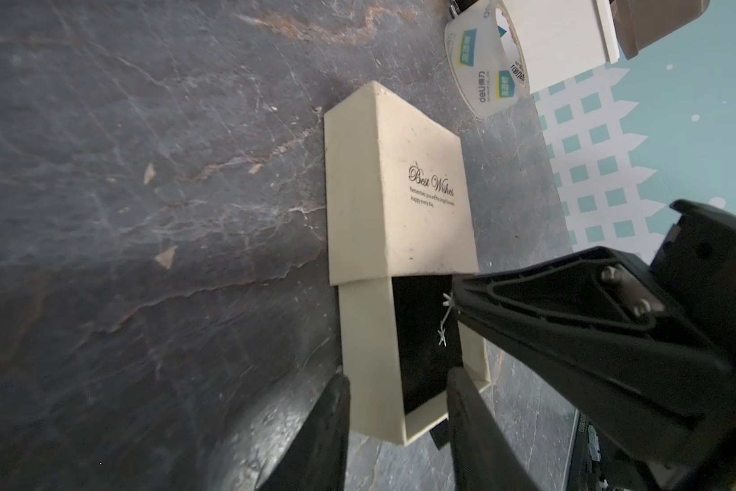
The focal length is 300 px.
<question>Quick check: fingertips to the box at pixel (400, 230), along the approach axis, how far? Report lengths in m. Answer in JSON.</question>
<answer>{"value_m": 0.046}</answer>
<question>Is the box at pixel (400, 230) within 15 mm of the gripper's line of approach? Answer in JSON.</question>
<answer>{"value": false}</answer>
